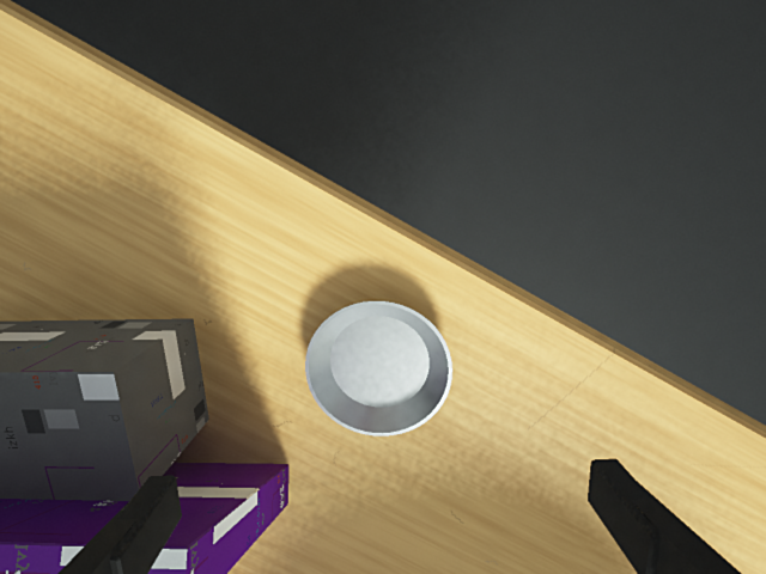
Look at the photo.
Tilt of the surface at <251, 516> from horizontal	90 deg
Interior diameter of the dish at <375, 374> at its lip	5.9 cm
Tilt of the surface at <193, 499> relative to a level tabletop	65 deg
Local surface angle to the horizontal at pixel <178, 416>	90 deg
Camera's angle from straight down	15 deg
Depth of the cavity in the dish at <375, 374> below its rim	0.8 cm
